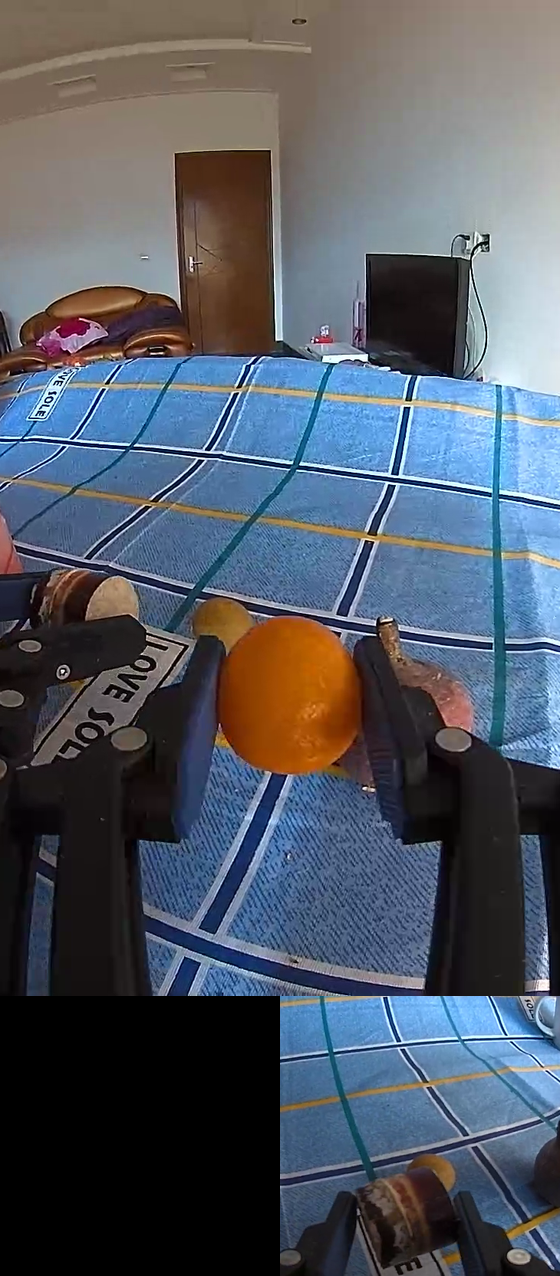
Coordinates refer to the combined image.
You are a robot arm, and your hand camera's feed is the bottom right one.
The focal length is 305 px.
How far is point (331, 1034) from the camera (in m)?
0.32
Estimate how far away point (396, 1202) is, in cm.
10.1
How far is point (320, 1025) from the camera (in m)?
0.32
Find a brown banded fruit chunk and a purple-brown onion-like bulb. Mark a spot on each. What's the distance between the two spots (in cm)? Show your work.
Brown banded fruit chunk: pixel (409, 1218), depth ≈ 9.9 cm
Purple-brown onion-like bulb: pixel (554, 1168), depth ≈ 16.3 cm
Offset across the image ≈ 8.7 cm
Depth offset = 16.3 − 9.9 = 6.4 cm
Straight-line distance = √(offset across the image² + depth offset²) = √(8.7² + 6.4²) = 10.8 cm
